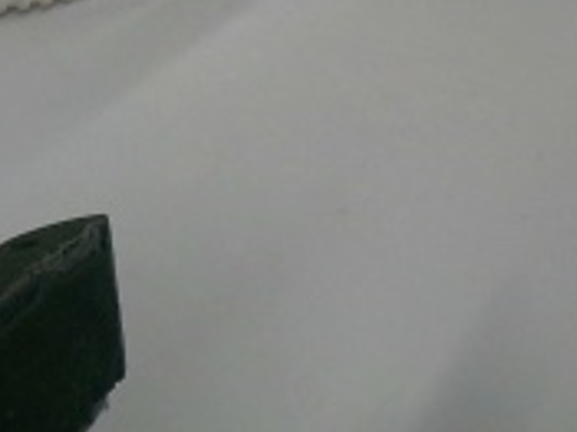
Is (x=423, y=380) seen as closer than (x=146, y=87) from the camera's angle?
Yes

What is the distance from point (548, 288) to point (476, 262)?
0.072ft

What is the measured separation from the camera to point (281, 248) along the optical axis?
0.200m

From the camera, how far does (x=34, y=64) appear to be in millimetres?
241

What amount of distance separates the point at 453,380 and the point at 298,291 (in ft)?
0.152

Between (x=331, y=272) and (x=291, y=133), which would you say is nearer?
(x=331, y=272)

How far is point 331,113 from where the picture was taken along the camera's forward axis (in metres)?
0.237

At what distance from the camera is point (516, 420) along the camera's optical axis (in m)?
0.170

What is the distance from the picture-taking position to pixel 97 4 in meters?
0.264

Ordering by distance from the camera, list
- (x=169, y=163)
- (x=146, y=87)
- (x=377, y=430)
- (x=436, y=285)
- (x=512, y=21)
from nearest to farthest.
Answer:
1. (x=377, y=430)
2. (x=436, y=285)
3. (x=169, y=163)
4. (x=146, y=87)
5. (x=512, y=21)

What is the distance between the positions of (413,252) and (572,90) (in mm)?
105

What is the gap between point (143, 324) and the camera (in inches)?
7.19

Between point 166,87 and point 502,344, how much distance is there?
133 mm

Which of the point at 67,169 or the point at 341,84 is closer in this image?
the point at 67,169

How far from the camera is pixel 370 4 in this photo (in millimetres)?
279

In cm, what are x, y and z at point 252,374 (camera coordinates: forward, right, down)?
(17.5, -0.8, 3.8)

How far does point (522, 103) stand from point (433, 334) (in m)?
0.106

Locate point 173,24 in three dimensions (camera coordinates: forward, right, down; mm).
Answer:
(261, -40, -68)

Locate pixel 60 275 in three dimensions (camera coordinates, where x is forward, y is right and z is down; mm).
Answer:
(82, -24, 6)

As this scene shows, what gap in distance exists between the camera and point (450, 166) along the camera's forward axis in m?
0.225

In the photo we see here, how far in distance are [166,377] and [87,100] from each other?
99mm

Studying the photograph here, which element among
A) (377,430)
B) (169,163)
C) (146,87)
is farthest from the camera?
(146,87)

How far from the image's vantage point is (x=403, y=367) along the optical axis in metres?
0.178
